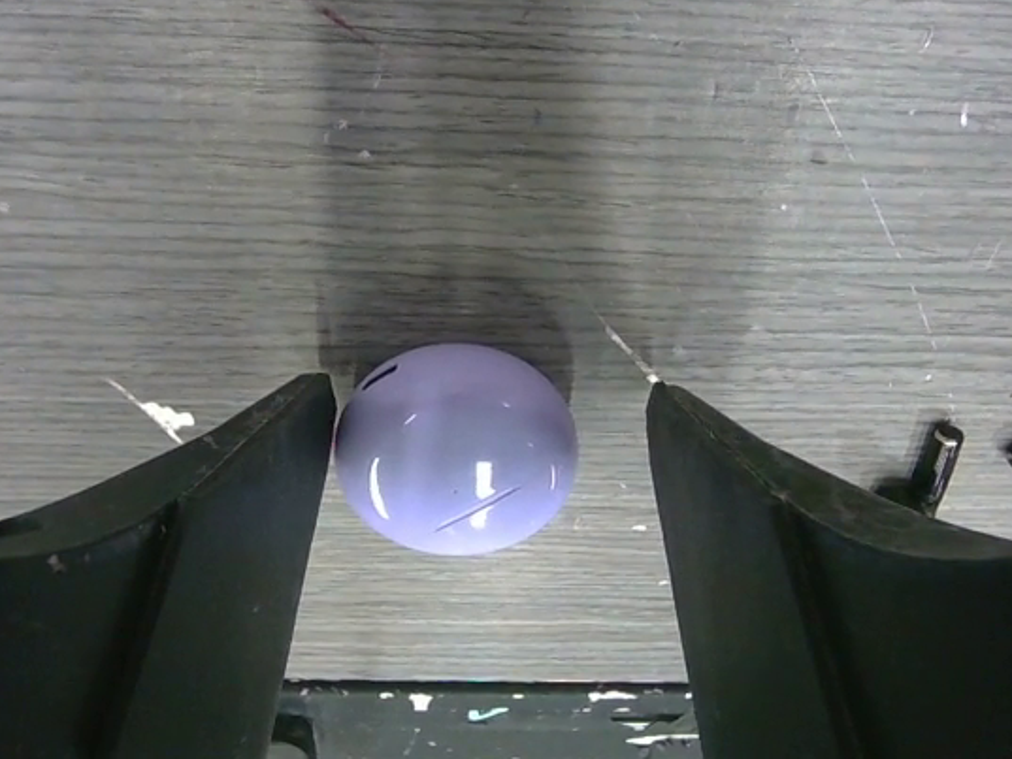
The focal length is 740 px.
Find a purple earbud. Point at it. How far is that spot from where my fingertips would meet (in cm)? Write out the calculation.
Where the fingertips would meet: pixel (487, 393), depth ≈ 14.9 cm
Purple earbud: pixel (457, 437), depth ≈ 13.5 cm
Ahead = object depth − fingertip depth = 13.5 − 14.9 = -1.4 cm
Right of the fingertips ≈ -0.5 cm
Down from the fingertips ≈ 0.7 cm
Total distance = √(ahead² + right² + down²) = √((-1.4)² + (-0.5)² + 0.7²) = 1.6 cm
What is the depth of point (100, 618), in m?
0.062
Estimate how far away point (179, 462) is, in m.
0.096
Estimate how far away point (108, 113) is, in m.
0.123
